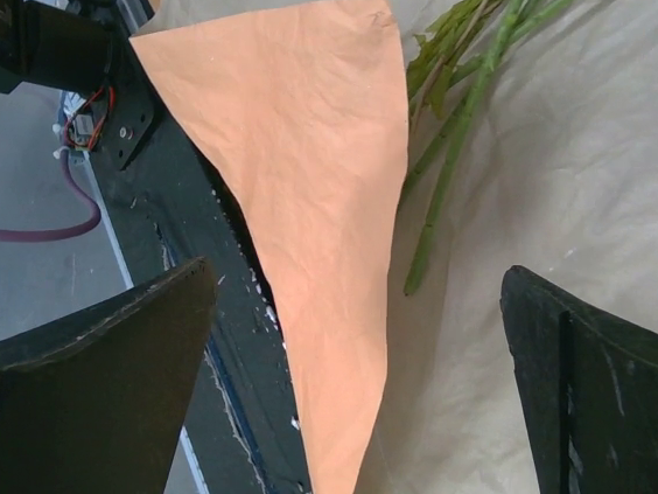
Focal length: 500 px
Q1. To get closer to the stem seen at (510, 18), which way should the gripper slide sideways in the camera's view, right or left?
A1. right

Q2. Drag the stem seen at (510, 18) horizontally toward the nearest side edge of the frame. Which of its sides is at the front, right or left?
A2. right

